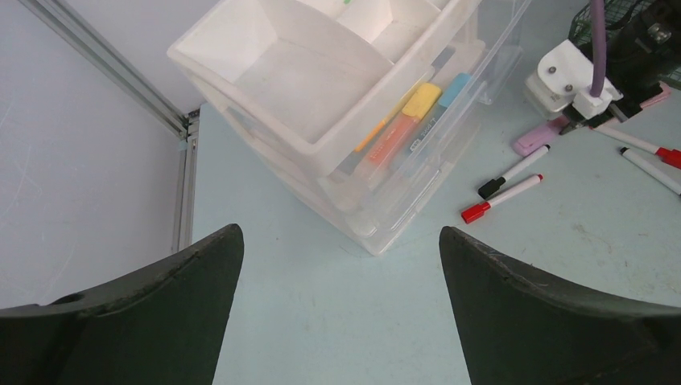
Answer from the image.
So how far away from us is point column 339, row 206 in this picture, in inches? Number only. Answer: 12.1
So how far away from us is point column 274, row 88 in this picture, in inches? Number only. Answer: 12.5
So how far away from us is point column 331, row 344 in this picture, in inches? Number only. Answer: 15.6
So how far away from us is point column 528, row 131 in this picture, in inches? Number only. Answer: 17.5
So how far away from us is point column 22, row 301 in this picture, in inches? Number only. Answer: 14.1
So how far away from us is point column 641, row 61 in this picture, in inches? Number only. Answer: 11.3
